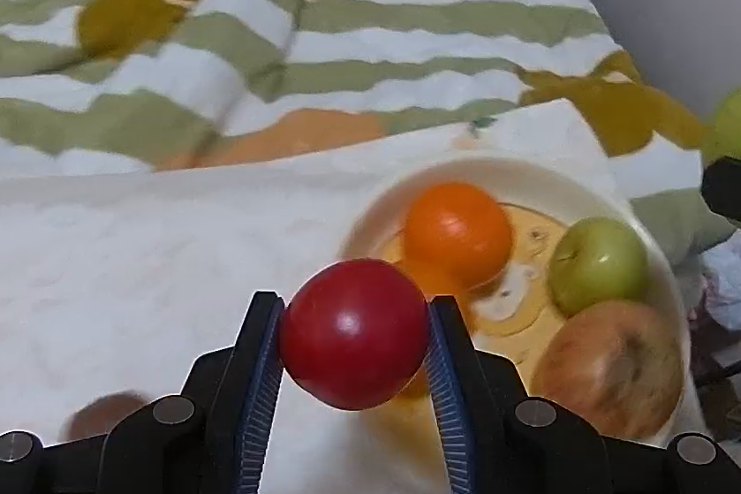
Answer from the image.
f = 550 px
**Question:** With x set to the green apple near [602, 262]'s center column, would img[:, :x] contain the small red tomato near [357, 325]'s center?
**Answer:** yes

**Question:** Suppose a caption reads 'the small red tomato near [357, 325] appears on the right side of the green apple'. Is the caption correct?
**Answer:** no

**Question:** Moving straight from the camera at a steady speed, which of the green apple or the small red tomato near [357, 325] would be reached later?
**Answer:** the green apple

**Question:** Would the small red tomato near [357, 325] need a longer hook than the green apple to pull it in to the camera?
**Answer:** no

